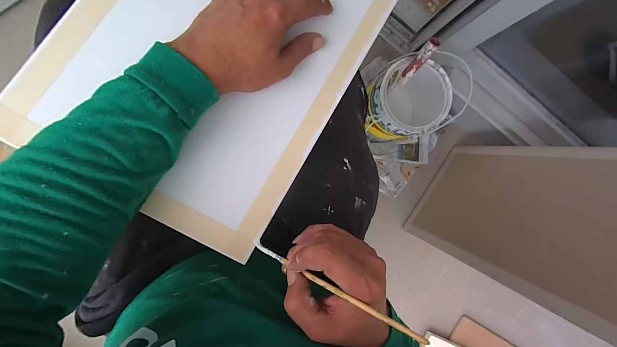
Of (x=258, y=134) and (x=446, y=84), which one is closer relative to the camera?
(x=258, y=134)

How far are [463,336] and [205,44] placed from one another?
3.412 feet

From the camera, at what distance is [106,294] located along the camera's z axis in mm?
323

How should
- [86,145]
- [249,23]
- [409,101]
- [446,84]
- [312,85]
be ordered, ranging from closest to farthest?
[86,145], [249,23], [312,85], [446,84], [409,101]

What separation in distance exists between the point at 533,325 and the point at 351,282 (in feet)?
3.253

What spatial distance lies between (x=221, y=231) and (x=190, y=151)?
0.284 ft

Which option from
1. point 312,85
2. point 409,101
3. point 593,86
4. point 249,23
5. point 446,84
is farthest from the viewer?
point 593,86

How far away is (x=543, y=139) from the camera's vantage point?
67.7cm

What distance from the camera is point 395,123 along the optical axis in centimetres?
60.0

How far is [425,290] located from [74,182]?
2.949 feet

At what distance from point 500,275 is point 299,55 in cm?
51.4

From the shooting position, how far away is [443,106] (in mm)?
618

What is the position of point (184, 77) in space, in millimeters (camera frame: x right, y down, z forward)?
(-99, -77, 216)

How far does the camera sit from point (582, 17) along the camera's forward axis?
0.802 meters

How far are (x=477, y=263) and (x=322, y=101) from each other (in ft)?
1.554

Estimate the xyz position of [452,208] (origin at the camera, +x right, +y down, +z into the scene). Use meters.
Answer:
(0.365, 0.090, 0.687)

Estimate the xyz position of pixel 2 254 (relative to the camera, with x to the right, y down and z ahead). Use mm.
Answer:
(-186, 49, 165)

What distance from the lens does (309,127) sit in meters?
0.303

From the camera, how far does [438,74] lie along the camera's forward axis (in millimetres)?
615

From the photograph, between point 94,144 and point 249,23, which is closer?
point 94,144

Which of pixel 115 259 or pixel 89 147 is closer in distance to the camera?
pixel 89 147

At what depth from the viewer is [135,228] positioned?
328 mm

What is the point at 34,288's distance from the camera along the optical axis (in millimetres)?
176
